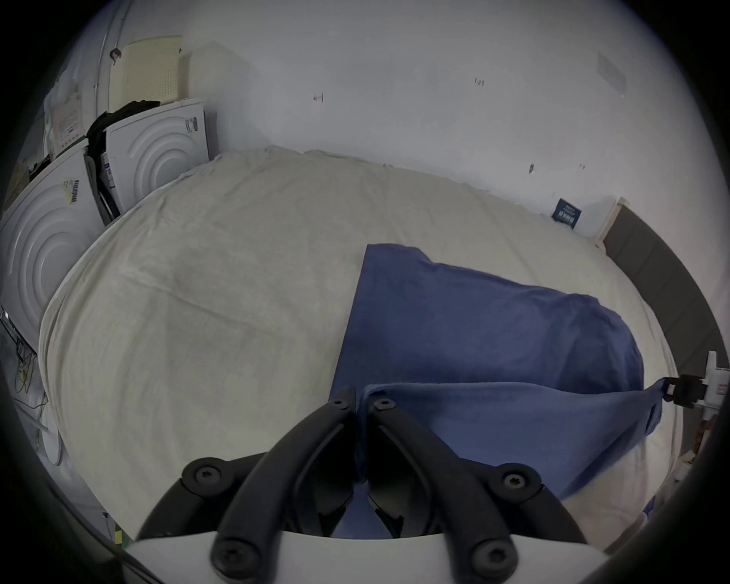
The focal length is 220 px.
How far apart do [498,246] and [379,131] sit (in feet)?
2.36

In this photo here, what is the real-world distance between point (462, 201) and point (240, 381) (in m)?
0.66

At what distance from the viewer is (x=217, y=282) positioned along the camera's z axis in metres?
0.24

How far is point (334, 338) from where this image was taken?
0.22m

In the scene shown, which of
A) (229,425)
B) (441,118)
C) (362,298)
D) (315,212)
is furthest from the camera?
(441,118)

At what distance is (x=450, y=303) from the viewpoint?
264mm

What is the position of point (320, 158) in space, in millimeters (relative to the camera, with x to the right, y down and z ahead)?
(-167, -504, 707)

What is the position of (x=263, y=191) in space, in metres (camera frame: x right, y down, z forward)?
(-0.238, -0.237, 0.440)

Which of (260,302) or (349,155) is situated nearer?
(260,302)

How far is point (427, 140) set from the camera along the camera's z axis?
2.431 feet

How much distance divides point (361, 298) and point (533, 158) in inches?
40.56

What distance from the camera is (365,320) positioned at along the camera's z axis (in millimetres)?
233

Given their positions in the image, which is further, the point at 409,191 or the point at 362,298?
the point at 409,191

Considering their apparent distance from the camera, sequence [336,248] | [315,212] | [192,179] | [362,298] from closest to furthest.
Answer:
[362,298]
[336,248]
[315,212]
[192,179]

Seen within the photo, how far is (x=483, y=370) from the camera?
0.669 ft

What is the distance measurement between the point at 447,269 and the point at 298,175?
0.48 meters

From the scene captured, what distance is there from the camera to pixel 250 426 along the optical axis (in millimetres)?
145

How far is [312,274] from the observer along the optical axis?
270 mm

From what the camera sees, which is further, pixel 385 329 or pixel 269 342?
pixel 385 329

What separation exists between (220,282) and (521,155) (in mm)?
1122

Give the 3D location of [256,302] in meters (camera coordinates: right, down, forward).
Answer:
(-0.125, 0.012, 0.231)

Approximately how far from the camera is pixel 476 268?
325 mm

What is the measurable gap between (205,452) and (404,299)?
10.47 inches
